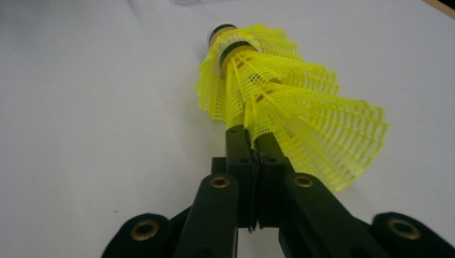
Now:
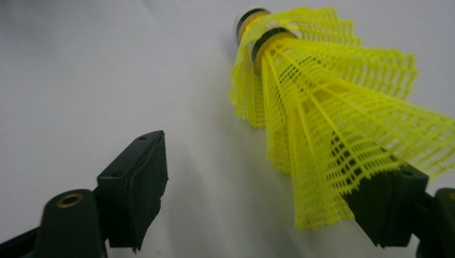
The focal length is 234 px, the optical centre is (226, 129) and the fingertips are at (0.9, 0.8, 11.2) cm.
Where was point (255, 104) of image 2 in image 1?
[217, 102]
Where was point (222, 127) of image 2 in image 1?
[186, 115]
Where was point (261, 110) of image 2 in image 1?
[221, 107]
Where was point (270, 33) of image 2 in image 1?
[237, 45]
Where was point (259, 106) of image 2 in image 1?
[219, 104]
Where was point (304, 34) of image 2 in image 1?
[263, 50]
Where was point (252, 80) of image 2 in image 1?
[217, 82]
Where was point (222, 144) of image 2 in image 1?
[185, 129]
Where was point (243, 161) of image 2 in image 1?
[200, 145]
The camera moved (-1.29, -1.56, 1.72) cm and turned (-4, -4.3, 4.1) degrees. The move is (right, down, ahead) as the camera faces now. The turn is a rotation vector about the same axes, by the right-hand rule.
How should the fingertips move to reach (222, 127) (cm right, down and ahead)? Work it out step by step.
Same point in image 1: (186, 115)
Lens distortion: small
Corrected for the turn = (186, 115) rotated by (4, 4.3, -4.1) degrees = (202, 101)
Shift in y = 101 − 127 = -26 px
Pixels from centre = 101 − 129 = -28 px
Depth = (focal length × move down − pixels from centre × move ahead) / shift = (234 × (-1.56) − (-28) × 1.72) / (-26) = (-365.04 − (-48.16)) / (-26) = -316.88 / (-26) = 12.2 cm
Right of the camera = (x − centre x) × depth / focal length = (222 − 226) × 12.2 / 234 = -0.2 cm
Down from the camera = (y − centre y) × depth / focal length = (127 − 129) × 12.2 / 234 = -0.1 cm
Offset = (right, down, depth) − fingertips = (-0.2, -0.1, 12.2) − (0.9, 0.8, 11.2) = (-1.1, -0.9, 1.0) cm
Would closing now pinch that exact spot? maybe
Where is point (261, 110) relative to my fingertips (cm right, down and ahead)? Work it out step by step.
Same point in image 1: (221, 107)
Lens distortion: small
Corrected for the turn = (221, 107) rotated by (4, 4.3, -4.1) degrees = (236, 90)
Shift in x = 236 − 261 = -25 px
Pixels from centre = 236 − 226 = 10 px
Depth = (focal length × move right − pixels from centre × move ahead) / shift = (234 × (-1.29) − 10 × 1.72) / (-25) = (-301.86 − 17.2) / (-25) = -319.06 / (-25) = 12.8 cm
Right of the camera = (x − centre x) × depth / focal length = (261 − 226) × 12.8 / 234 = 1.9 cm
Down from the camera = (y − centre y) × depth / focal length = (110 − 129) × 12.8 / 234 = -1.0 cm
Offset = (right, down, depth) − fingertips = (1.9, -1.0, 12.8) − (0.9, 0.8, 11.2) = (1.0, -1.8, 1.6) cm
Would closing now pinch that exact spot? no
